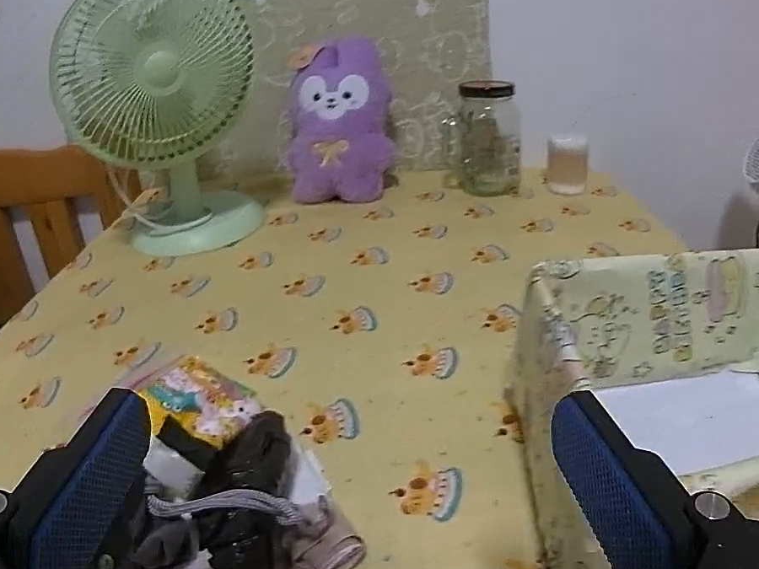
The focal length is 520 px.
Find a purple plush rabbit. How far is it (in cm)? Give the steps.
Position in the image: (342, 150)
Edges: (294, 120), (386, 119)
Apparent span = sqrt((386 - 294)**2 + (120 - 119)**2) = 92 px
Real span ~ 12.0 cm
Depth = focal length * real span / apparent span = 520 * 12.0 / 92 = 67.8 cm
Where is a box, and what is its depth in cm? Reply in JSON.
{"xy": [628, 318], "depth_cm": 26.4}
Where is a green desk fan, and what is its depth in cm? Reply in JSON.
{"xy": [150, 55], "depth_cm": 43.9}
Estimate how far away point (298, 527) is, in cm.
20.2
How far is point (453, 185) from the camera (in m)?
0.70
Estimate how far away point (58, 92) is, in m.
0.43
